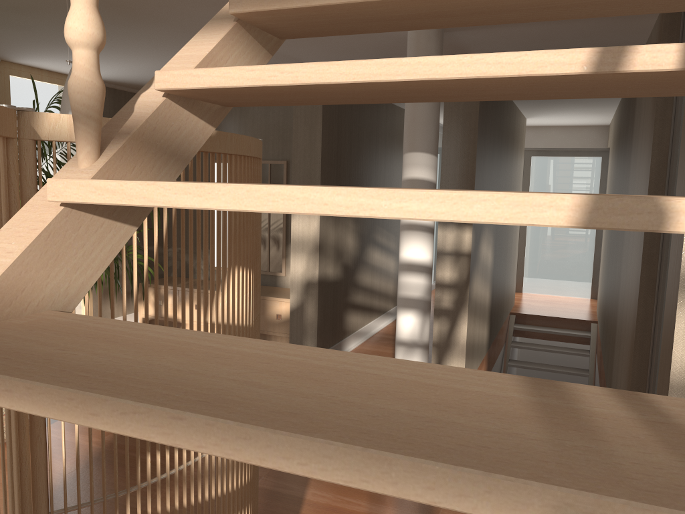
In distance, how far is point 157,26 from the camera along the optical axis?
3444 millimetres

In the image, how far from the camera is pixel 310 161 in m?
4.67

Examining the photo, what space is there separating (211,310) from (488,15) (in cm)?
89

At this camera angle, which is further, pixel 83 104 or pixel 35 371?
pixel 83 104

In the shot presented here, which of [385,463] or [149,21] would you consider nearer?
[385,463]

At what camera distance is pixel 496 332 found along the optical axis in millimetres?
6139

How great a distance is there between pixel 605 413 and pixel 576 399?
3 centimetres

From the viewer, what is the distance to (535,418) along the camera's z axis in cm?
45

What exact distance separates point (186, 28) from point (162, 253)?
11.6 feet

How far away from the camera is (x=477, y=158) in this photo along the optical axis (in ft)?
14.0

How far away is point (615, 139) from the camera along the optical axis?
20.0 ft

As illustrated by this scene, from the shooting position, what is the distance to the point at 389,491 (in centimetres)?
39

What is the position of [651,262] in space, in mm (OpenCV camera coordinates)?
(1487, 27, 2857)

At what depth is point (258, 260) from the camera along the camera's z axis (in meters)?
1.71

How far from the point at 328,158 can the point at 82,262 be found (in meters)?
4.05

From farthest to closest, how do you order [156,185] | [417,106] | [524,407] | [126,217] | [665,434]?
1. [417,106]
2. [126,217]
3. [156,185]
4. [524,407]
5. [665,434]

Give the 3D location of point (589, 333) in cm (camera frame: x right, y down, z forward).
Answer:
(288, 89, 692)

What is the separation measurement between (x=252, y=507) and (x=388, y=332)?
14.7ft

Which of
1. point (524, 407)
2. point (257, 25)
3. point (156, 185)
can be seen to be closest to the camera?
point (524, 407)

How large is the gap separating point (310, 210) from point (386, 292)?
594 cm

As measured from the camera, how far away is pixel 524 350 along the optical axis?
30.3 feet

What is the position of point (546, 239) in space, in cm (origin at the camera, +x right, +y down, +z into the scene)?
(293, -25, 855)

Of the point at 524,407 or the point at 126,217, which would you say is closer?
the point at 524,407
